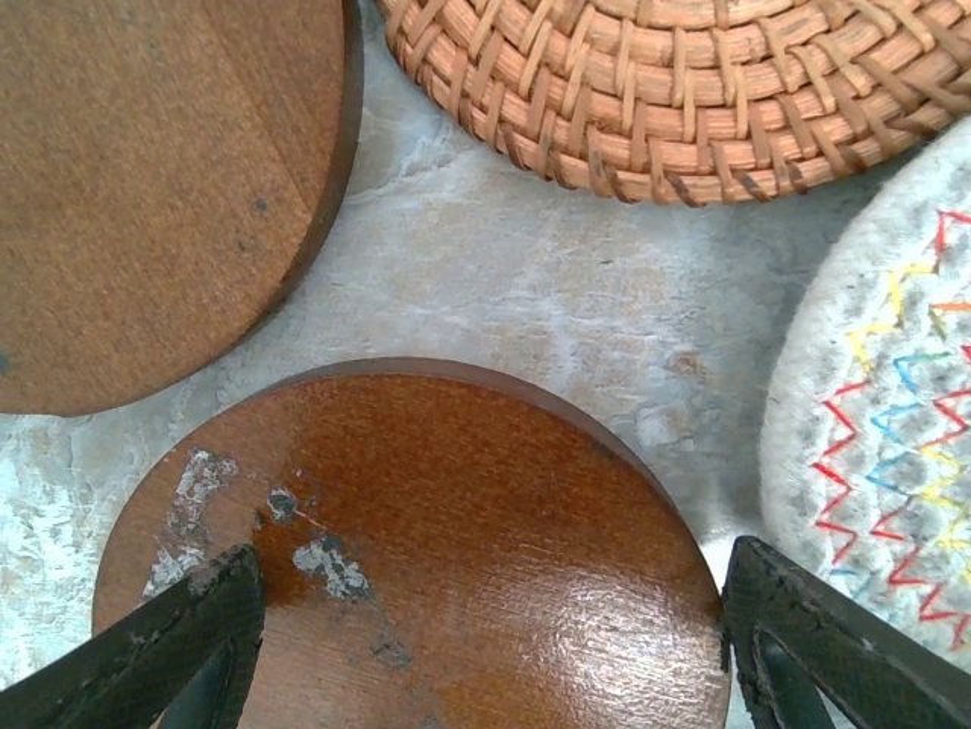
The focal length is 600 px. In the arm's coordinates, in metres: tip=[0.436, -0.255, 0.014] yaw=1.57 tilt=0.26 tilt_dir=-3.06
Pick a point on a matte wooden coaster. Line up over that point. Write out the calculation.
Matte wooden coaster: at (153, 183)
Going straight down, the gripper lands at: (492, 572)
Offset right in the picture ≈ -0.051 m
Offset up in the picture ≈ 0.061 m
Picture right, in the arm's axes = (cos(yaw), sin(yaw)) = (cos(1.57), sin(1.57)) = (0.001, 1.000)
Picture up, in the arm's axes = (-sin(yaw), cos(yaw)) = (-1.000, 0.001)
Move = offset right × picture right + offset up × picture up = -0.051 × (0.001, 1.000) + 0.061 × (-1.000, 0.001) = (-0.061, -0.051) m
Goal = tip + move = (0.436, -0.255) + (-0.061, -0.051) = (0.375, -0.306) m
Distance to move = √((-0.061)² + (-0.051)²) = 0.080 m
Lined up to begin with (within 0.02 m)? 0.080 ≥ 0.02, so no
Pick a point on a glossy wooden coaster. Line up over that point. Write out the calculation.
Glossy wooden coaster: at (457, 503)
Going straight down, the gripper lands at: (492, 572)
Offset right in the picture ≈ -0.005 m
Offset up in the picture ≈ 0.013 m
Picture right, in the arm's axes = (cos(yaw), sin(yaw)) = (cos(1.57), sin(1.57)) = (0.001, 1.000)
Picture up, in the arm's axes = (-sin(yaw), cos(yaw)) = (-1.000, 0.001)
Move = offset right × picture right + offset up × picture up = -0.005 × (0.001, 1.000) + 0.013 × (-1.000, 0.001) = (-0.013, -0.005) m
Goal = tip + move = (0.436, -0.255) + (-0.013, -0.005) = (0.423, -0.260) m
Distance to move = √((-0.013)² + (-0.005)²) = 0.014 m
Lined up to begin with (within 0.02 m)? 0.014 < 0.02, so yes
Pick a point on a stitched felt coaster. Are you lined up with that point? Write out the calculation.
Stitched felt coaster: at (888, 395)
Going straight down, the gripper lands at: (492, 572)
Offset right in the picture ≈ 0.056 m
Offset up in the picture ≈ 0.030 m
Picture right, in the arm's axes = (cos(yaw), sin(yaw)) = (cos(1.57), sin(1.57)) = (0.001, 1.000)
Picture up, in the arm's axes = (-sin(yaw), cos(yaw)) = (-1.000, 0.001)
Move = offset right × picture right + offset up × picture up = 0.056 × (0.001, 1.000) + 0.030 × (-1.000, 0.001) = (-0.030, 0.056) m
Goal = tip + move = (0.436, -0.255) + (-0.030, 0.056) = (0.406, -0.199) m
Distance to move = √((-0.030)² + 0.056²) = 0.064 m
Lined up (within 0.02 m)? 0.064 ≥ 0.02, so no
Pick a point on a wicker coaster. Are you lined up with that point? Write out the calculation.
Wicker coaster: at (683, 91)
Going straight down, the gripper lands at: (492, 572)
Offset right in the picture ≈ 0.028 m
Offset up in the picture ≈ 0.072 m
Picture right, in the arm's axes = (cos(yaw), sin(yaw)) = (cos(1.57), sin(1.57)) = (0.001, 1.000)
Picture up, in the arm's axes = (-sin(yaw), cos(yaw)) = (-1.000, 0.001)
Move = offset right × picture right + offset up × picture up = 0.028 × (0.001, 1.000) + 0.072 × (-1.000, 0.001) = (-0.072, 0.028) m
Goal = tip + move = (0.436, -0.255) + (-0.072, 0.028) = (0.364, -0.227) m
Distance to move = √((-0.072)² + 0.028²) = 0.077 m
Lined up (within 0.02 m)? 0.077 ≥ 0.02, so no
